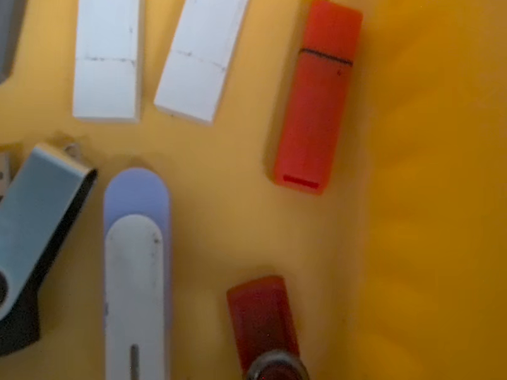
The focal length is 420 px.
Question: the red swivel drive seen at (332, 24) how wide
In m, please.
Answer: 0.017 m

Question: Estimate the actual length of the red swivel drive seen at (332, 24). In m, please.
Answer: 0.056 m

